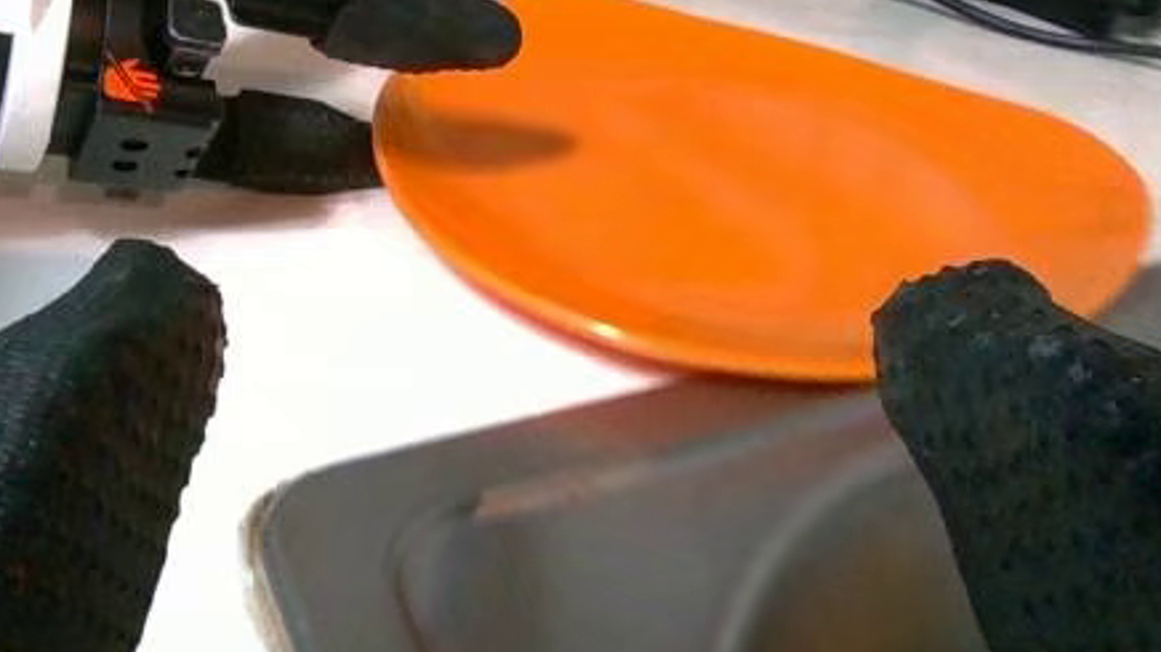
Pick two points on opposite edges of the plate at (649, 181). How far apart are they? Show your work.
Physical span ≈ 20.0 cm
Edge pixels: (380, 110), (1108, 302)
Span in pixels = √((1108 − 380)² + (302 − 110)²) = 753 px
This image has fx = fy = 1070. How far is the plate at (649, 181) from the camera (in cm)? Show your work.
Distance = focal length × physical span ÷ span in pixels = 1070 × 20.0 ÷ 753 = 28.4 cm
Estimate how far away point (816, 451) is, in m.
0.218
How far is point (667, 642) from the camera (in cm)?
17.3
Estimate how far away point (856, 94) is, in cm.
37.1
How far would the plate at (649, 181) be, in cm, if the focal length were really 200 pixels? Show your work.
Distance = focal length × physical span ÷ span in pixels = 200 × 20.0 ÷ 753 = 5.3 cm
